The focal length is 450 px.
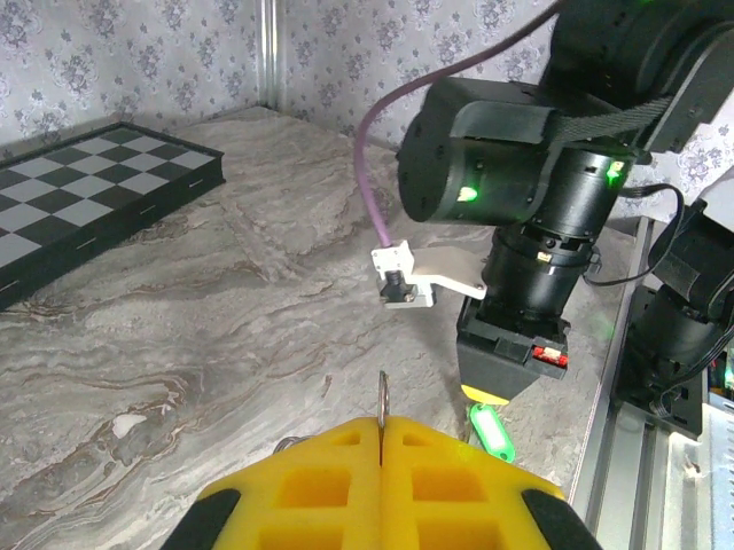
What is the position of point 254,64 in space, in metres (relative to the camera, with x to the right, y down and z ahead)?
(-0.235, -0.418, 0.885)

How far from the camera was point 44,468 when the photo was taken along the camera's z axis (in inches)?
11.45

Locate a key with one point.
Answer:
(382, 397)

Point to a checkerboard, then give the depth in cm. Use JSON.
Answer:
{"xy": [92, 189], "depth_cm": 48.7}

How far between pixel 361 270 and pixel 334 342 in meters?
0.112

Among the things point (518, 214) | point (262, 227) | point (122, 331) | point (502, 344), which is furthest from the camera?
point (262, 227)

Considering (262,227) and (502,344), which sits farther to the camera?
(262,227)

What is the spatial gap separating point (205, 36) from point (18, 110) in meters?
0.324

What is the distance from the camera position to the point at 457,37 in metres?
0.710

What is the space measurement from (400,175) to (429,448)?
0.193 meters

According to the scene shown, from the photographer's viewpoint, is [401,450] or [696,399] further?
[696,399]

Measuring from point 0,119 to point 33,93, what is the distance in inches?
2.10

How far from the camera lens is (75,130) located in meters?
0.643

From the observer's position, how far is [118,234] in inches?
18.73

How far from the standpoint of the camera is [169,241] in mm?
497

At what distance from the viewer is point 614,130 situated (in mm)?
206

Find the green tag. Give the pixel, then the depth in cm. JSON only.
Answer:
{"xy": [494, 433], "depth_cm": 33.5}

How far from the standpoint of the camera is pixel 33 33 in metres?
0.558

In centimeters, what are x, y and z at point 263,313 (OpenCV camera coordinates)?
(-10.4, 3.6, 42.7)

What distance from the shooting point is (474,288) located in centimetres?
28.5
